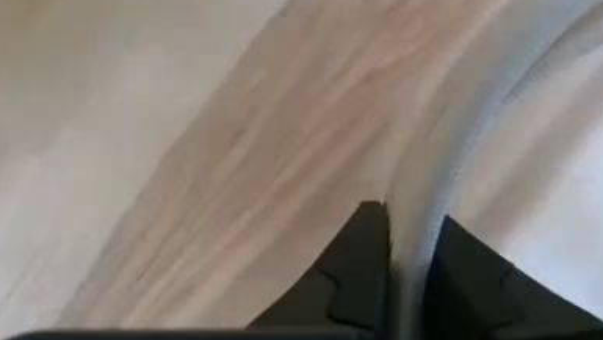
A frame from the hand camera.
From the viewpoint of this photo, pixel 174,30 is 0.136 meters away.
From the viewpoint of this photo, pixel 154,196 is 0.147 meters away.
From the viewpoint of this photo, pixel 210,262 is 0.154 meters away.
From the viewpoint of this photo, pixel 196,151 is 0.145 meters away.
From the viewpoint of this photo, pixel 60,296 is 0.151 meters away.
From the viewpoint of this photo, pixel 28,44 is 0.133 meters away.
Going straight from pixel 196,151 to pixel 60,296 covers 0.056 meters.
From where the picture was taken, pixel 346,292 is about 0.068 meters away.
